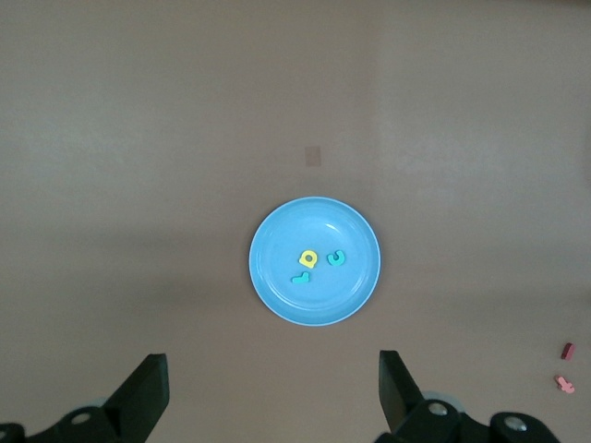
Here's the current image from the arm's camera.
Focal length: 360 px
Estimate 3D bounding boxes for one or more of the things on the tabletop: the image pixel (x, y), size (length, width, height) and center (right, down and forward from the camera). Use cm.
blue plate: [314, 260], [19.3, 19.2, 1.8], [2.9, 6.2, 55.3] cm

